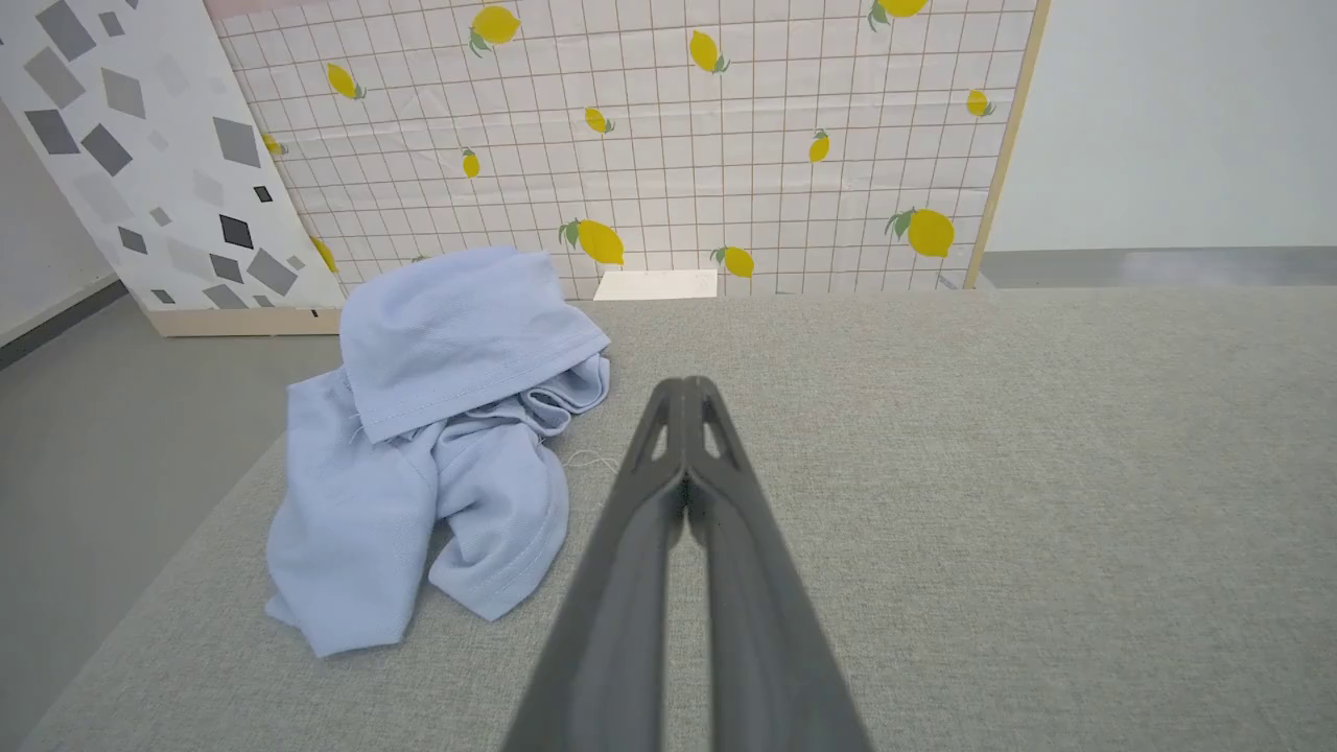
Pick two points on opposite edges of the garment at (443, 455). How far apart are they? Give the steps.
Real span ≈ 13.7 cm
Opposite edges: (289, 434), (563, 472)
Span in pixels = √((563 − 289)² + (472 − 434)²) = 277 px
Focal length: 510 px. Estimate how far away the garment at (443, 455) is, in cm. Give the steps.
Depth = focal length × real span ÷ span in pixels = 510 × 13.7 ÷ 277 = 25.2 cm
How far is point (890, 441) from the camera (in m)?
0.287
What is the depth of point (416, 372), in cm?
26.3
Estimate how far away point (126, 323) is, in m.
1.316
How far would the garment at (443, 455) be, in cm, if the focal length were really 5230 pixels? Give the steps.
Depth = focal length × real span ÷ span in pixels = 5230 × 13.7 ÷ 277 = 258.7 cm
